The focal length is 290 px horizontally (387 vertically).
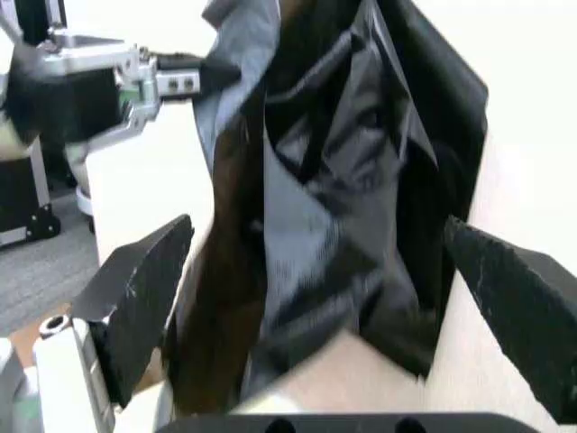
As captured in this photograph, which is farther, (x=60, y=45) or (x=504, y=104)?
(x=504, y=104)

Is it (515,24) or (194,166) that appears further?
(194,166)

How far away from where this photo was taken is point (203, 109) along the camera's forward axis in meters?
0.22

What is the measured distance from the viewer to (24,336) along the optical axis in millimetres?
602

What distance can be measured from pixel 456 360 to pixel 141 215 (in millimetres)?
593

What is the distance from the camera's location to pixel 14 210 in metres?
0.94

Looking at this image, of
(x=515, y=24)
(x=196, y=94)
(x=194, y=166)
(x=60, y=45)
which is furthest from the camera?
(x=194, y=166)

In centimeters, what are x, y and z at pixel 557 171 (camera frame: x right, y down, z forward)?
(26.6, -3.4, 28.2)

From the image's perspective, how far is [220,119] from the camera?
224 mm

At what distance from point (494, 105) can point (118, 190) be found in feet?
2.20

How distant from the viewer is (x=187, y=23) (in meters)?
0.45

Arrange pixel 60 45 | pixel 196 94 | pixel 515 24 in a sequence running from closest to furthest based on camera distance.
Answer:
pixel 60 45
pixel 196 94
pixel 515 24

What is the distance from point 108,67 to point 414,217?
0.976 ft

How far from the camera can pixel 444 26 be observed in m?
0.30

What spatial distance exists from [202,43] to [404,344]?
43.0 centimetres

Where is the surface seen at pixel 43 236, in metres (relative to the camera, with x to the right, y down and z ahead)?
(-0.834, 0.047, 1.010)

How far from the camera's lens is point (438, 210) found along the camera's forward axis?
0.31 metres

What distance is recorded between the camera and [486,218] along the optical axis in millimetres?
318

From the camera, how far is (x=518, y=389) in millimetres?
337

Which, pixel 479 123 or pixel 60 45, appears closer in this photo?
pixel 60 45

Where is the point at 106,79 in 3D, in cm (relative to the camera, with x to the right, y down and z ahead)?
(-10.4, -6.1, 17.1)

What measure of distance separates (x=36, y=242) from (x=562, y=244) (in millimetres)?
1331

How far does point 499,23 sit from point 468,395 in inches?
12.61
